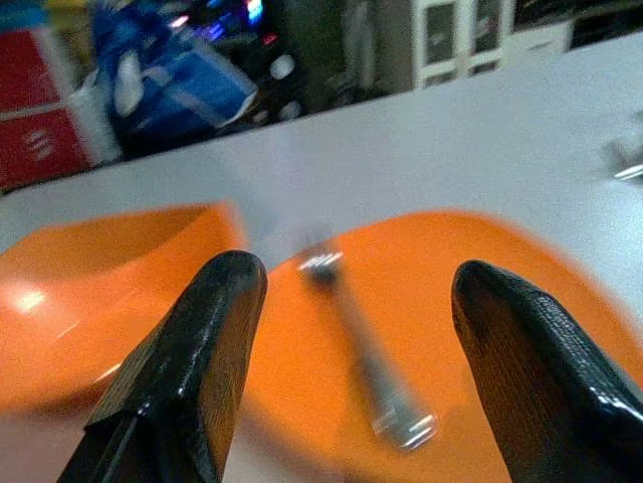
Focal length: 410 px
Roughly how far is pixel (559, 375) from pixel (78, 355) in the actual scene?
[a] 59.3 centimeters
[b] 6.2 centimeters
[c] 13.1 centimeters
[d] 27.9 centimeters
[d]
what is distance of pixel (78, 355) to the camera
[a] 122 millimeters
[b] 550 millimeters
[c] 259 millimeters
[c]
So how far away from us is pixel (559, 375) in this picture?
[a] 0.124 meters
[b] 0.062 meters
[b]
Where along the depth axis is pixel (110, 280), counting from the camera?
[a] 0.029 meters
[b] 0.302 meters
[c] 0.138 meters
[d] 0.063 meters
[b]
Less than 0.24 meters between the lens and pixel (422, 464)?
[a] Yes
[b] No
[a]
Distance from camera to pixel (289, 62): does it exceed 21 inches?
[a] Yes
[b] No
[a]
